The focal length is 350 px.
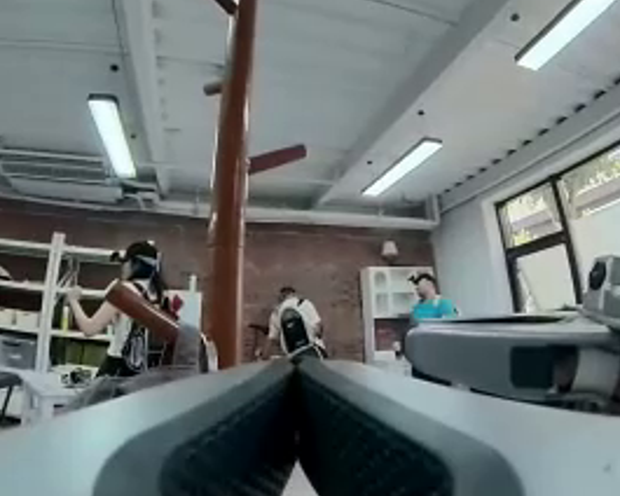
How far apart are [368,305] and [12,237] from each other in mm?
4460

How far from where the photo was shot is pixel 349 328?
14.932 ft

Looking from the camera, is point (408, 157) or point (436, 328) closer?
point (436, 328)

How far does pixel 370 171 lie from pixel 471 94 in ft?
4.924

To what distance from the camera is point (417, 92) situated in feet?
7.803

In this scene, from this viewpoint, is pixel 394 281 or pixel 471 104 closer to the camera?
pixel 471 104

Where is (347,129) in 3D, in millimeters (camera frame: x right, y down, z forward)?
(350, -1070, 3080)

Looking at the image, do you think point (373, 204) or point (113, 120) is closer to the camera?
point (113, 120)

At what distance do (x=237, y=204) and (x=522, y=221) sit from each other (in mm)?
4573

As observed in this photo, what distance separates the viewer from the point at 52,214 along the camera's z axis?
3.684 meters

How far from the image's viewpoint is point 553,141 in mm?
3160

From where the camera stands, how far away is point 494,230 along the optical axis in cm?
425.4

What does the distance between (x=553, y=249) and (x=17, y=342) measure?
5719mm

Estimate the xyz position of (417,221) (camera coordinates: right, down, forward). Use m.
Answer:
(1.486, -0.348, 4.779)

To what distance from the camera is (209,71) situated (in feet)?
7.343

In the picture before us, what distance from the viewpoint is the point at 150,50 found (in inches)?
73.62

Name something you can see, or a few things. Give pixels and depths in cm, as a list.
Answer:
- coat rack (232,176): 30.6 cm

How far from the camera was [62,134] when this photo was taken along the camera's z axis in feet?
9.467
